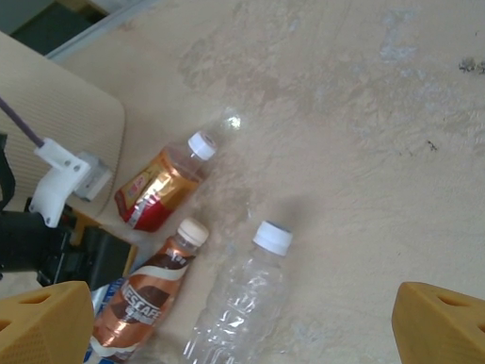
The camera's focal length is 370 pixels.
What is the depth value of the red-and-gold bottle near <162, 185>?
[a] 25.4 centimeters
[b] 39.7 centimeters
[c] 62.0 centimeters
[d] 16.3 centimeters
b
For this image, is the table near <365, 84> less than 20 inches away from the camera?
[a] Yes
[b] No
a
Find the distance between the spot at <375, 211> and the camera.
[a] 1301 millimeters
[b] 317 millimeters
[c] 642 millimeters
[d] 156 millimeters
b
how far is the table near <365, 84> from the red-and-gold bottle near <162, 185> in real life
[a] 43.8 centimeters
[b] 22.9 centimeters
b
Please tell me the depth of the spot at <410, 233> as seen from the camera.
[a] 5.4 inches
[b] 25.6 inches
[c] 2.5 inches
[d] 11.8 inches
d
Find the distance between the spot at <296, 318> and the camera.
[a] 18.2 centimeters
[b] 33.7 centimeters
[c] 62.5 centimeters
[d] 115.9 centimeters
b
